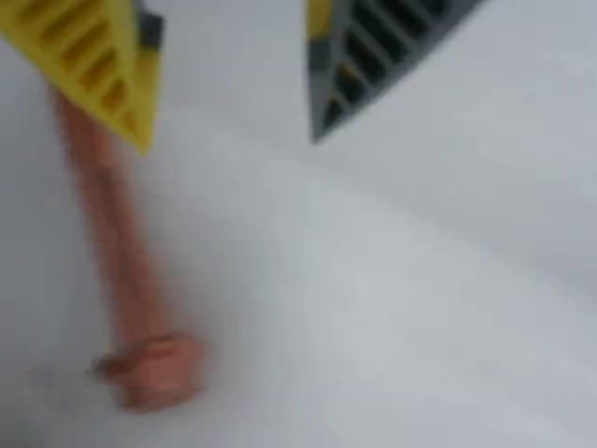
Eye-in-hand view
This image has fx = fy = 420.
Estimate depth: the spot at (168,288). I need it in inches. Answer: ~6.7 inches
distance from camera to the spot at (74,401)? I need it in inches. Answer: ~6.7 inches
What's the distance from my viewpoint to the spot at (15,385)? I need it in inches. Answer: ~6.5 inches
